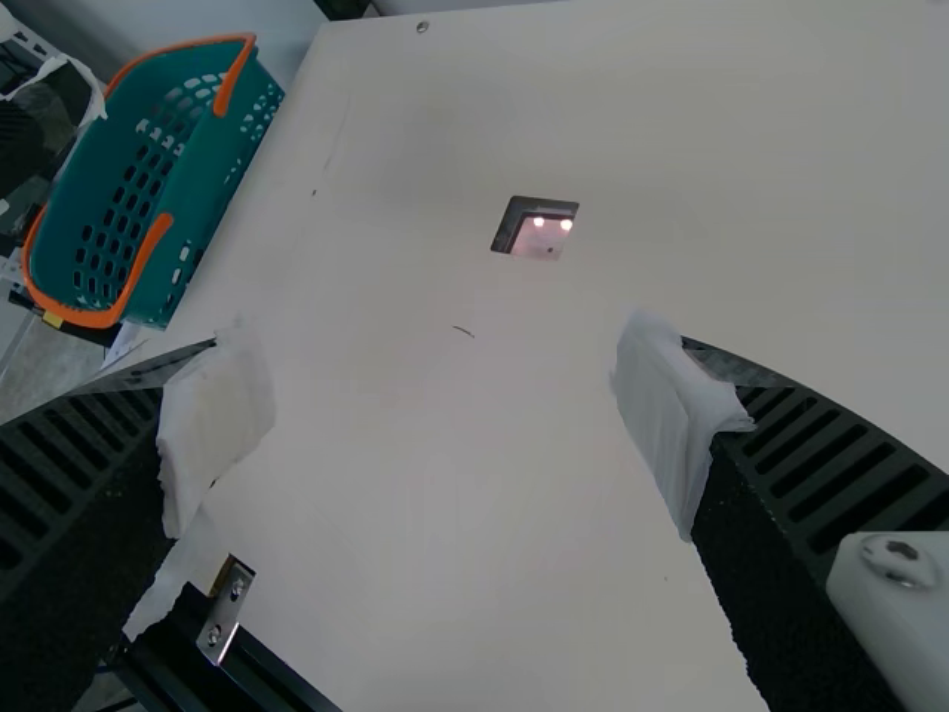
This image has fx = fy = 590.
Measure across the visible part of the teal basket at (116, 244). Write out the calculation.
Real size ≈ 37.8 cm
Edges: (76, 323), (221, 37)
Size in pixels = sqrt((221 - 76)^2 + (323 - 37)^2) = 321 px
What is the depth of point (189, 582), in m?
0.502
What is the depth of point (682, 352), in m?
0.102
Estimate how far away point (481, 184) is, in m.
0.488
